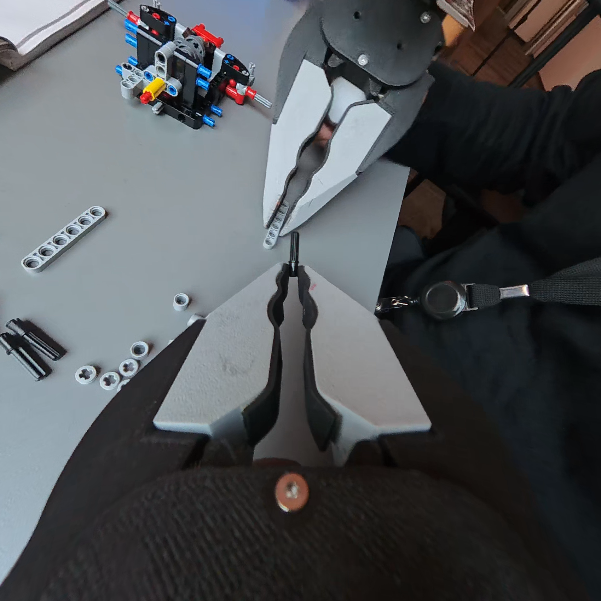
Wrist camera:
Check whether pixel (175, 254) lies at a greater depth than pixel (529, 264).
No.
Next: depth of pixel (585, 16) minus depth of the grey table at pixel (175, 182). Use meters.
Pixel (585, 16) sits 0.343 m further back.
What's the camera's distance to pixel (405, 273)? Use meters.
It's about 0.314 m away.
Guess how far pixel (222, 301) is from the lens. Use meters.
Estimated at 0.167 m.
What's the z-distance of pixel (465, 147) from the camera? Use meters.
0.319 m or so.
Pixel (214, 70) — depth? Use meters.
About 0.231 m from the camera.
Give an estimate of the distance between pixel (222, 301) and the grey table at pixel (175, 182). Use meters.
About 0.089 m, straight-line.
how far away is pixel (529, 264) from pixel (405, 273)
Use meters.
The distance is about 0.106 m.
